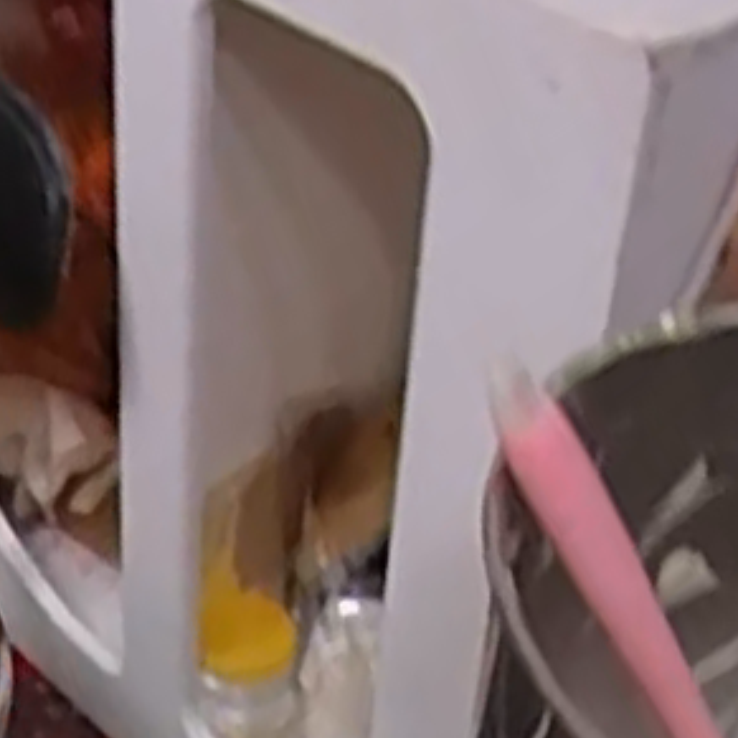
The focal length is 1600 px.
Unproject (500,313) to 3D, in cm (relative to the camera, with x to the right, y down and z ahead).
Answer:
(5.9, -2.5, 71.4)

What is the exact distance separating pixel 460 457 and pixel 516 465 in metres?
0.361

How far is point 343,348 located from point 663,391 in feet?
2.066

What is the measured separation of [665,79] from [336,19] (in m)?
0.180

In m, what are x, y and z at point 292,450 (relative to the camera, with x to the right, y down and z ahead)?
(-0.053, 0.056, 1.129)

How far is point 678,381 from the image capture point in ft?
1.589

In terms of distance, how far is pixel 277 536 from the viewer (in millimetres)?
1145

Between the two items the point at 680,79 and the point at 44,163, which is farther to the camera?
the point at 44,163

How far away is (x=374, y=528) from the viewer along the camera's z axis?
1110 millimetres

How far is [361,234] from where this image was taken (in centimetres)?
107.0

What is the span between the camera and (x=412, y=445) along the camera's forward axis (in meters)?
0.816

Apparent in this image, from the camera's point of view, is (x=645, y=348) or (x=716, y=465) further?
(x=716, y=465)

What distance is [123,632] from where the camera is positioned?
115.5cm

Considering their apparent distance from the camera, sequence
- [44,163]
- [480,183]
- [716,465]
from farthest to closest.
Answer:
[44,163] > [480,183] > [716,465]

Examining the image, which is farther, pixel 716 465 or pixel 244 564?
pixel 244 564

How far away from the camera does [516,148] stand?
69.0 centimetres

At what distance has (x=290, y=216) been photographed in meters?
1.049

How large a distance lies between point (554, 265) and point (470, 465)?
124mm

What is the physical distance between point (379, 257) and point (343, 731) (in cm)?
33.3

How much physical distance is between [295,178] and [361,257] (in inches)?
3.22

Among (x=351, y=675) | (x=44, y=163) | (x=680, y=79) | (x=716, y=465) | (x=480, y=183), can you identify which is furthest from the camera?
(x=351, y=675)

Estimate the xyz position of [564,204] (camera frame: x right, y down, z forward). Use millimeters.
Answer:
(83, -70, 677)

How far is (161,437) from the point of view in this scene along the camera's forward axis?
3.336 ft
